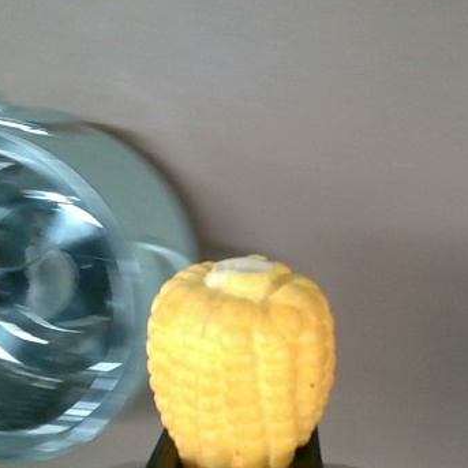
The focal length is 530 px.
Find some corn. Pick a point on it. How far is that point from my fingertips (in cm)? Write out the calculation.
Where the fingertips would meet: at (245, 444), depth: about 16.4 cm
Corn: at (242, 328), depth: about 12.3 cm
Forward = object depth - fingertip depth = 12.3 - 16.4 = -4.1 cm
Right of the fingertips: about 0.2 cm
Down from the fingertips: about -4.2 cm
Straight-line distance = sqrt(forward^2 + right^2 + down^2) = sqrt((-4.1)^2 + 0.2^2 + (-4.2)^2) = 5.9 cm
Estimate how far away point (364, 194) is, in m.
0.435
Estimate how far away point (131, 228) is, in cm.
35.6
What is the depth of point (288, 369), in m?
0.124
